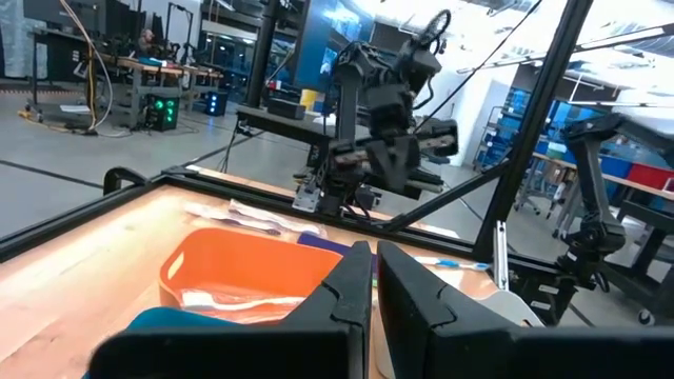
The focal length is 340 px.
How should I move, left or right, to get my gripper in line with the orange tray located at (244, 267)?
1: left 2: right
1
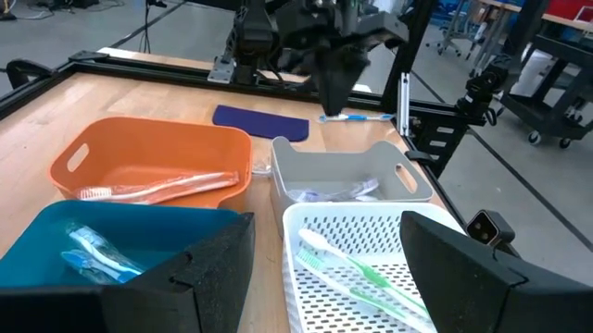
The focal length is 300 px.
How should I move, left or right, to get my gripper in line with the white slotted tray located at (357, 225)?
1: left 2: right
2
